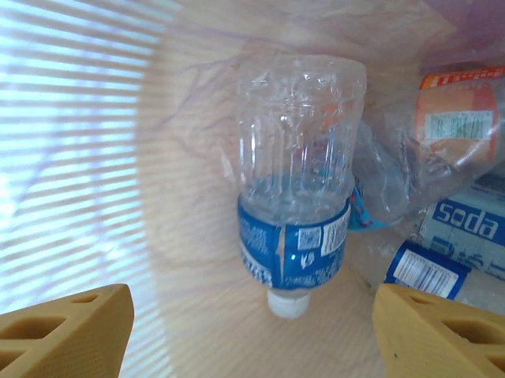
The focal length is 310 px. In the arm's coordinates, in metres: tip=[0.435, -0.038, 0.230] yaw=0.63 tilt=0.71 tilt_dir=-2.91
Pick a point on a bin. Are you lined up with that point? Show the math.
Bin: pixel (80, 157)
Spot straight below the gripper: (376, 211)
Offset right in the picture ≈ -0.071 m
Offset up in the picture ≈ 0.040 m
Picture right, in the arm's axes = (cos(yaw), sin(yaw)) = (cos(0.63), sin(0.63)) = (0.808, 0.589)
Picture up, in the arm's axes = (-sin(yaw), cos(yaw)) = (-0.589, 0.808)
Move = offset right × picture right + offset up × picture up = -0.071 × (0.808, 0.589) + 0.040 × (-0.589, 0.808) = (-0.081, -0.009) m
Target = tip + move = (0.435, -0.038) + (-0.081, -0.009) = (0.354, -0.047) m
Length of the move = √((-0.081)² + (-0.009)²) = 0.081 m
Lined up (within 0.02 m)? 0.081 ≥ 0.02, so no
